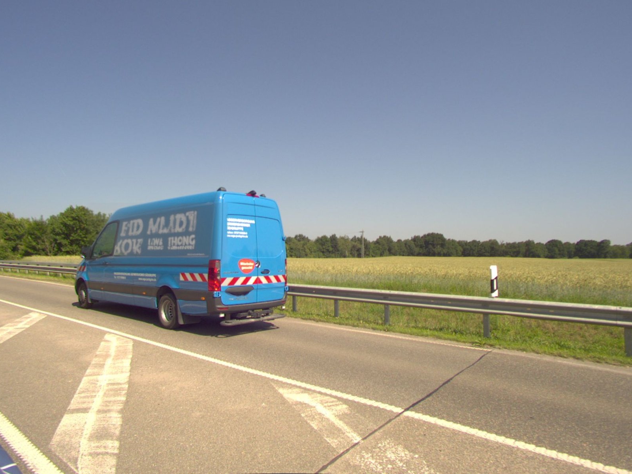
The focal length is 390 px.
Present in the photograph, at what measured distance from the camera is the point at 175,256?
7.23 metres

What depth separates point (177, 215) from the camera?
24.1 feet

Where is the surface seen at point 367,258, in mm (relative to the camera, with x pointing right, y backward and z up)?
(2239, -17627, -902)

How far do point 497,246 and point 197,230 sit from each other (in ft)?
17.8

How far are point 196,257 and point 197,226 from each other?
0.78 meters

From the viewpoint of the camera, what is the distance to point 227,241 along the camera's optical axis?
21.0 feet

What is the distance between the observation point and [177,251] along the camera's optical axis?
23.6ft

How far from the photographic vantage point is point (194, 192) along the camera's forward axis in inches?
281

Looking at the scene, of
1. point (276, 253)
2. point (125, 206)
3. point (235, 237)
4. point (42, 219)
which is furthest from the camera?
point (42, 219)

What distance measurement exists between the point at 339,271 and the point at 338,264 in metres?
0.18

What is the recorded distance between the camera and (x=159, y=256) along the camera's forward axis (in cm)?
763

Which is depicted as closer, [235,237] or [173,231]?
[235,237]

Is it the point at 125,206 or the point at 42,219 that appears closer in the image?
the point at 125,206

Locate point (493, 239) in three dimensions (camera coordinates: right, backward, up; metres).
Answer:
(3.16, -7.30, -0.04)

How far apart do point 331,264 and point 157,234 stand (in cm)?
396

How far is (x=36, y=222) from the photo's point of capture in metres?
62.6

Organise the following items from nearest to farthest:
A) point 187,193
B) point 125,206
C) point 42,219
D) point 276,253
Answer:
1. point 276,253
2. point 187,193
3. point 125,206
4. point 42,219

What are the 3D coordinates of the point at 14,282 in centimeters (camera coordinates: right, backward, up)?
(-681, -844, -99)

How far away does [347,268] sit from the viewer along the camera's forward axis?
30.0 ft

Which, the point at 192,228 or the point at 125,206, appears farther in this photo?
the point at 125,206

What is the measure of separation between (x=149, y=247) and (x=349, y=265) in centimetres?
437

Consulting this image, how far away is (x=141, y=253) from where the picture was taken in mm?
7972

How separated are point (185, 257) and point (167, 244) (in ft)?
1.47
